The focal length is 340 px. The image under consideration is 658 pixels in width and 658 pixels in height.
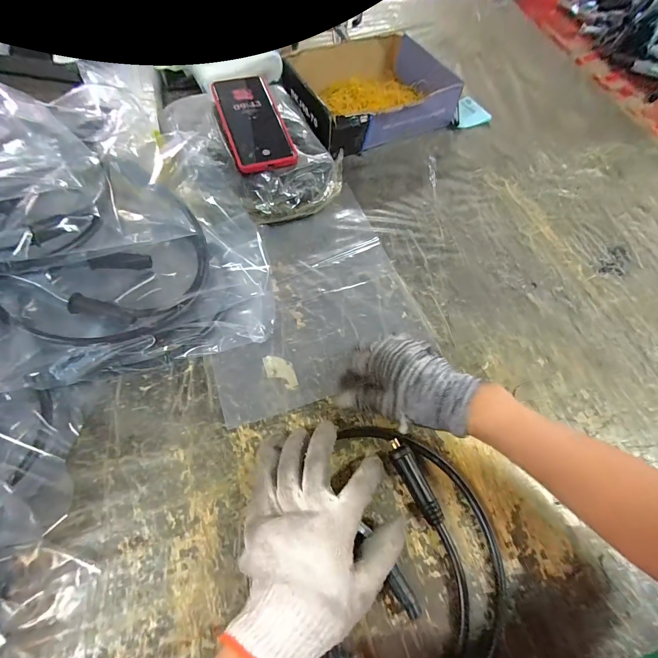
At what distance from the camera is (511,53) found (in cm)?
74.9

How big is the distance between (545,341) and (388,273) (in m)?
0.209

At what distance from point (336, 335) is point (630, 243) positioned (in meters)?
0.469

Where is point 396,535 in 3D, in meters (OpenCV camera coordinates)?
(0.055, 0.170, 0.279)

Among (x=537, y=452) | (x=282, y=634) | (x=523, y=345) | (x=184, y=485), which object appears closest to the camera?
(x=282, y=634)

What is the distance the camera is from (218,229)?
0.423 meters

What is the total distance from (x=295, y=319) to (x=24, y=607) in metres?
0.333

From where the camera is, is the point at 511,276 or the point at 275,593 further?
the point at 511,276

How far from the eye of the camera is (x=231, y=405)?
35.4 centimetres

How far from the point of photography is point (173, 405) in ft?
1.152

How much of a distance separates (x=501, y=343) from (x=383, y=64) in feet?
1.950

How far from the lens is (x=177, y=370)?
0.369 meters

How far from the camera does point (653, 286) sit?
46.4cm

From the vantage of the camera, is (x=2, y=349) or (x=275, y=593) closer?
(x=275, y=593)

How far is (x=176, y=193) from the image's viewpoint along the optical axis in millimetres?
407

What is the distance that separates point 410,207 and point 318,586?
1.532 ft

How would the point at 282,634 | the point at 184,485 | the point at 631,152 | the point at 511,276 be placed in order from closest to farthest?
the point at 282,634
the point at 184,485
the point at 511,276
the point at 631,152

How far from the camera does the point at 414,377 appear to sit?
0.285 meters

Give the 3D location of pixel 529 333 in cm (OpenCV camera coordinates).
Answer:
(24.6, 0.6, 41.6)

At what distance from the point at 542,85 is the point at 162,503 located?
965 mm

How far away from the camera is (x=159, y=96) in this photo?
561 mm

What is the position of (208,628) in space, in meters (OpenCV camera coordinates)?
(-0.097, 0.241, 0.272)

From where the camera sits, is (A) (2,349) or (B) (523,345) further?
(B) (523,345)
